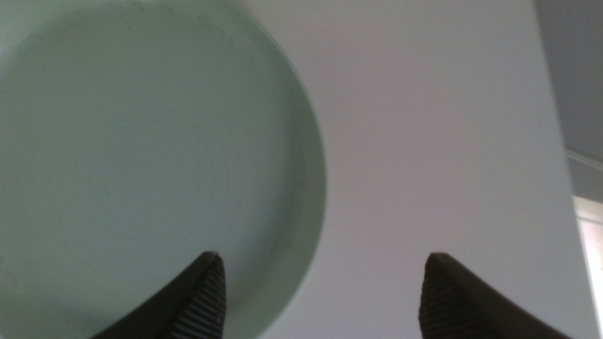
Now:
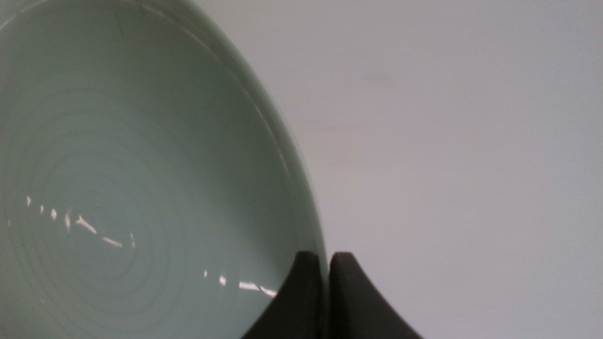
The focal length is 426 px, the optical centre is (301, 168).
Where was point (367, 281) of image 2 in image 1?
on the gripper
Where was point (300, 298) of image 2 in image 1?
on the gripper
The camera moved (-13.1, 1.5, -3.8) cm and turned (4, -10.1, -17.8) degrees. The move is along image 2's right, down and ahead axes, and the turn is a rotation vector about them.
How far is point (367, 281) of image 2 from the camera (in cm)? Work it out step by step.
Same point in image 1: it moves with the camera, so can't triangulate
Depth by eye ≈ 9.8 cm
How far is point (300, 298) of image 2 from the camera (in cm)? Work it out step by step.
Same point in image 1: it moves with the camera, so can't triangulate
Depth by eye ≈ 8.9 cm
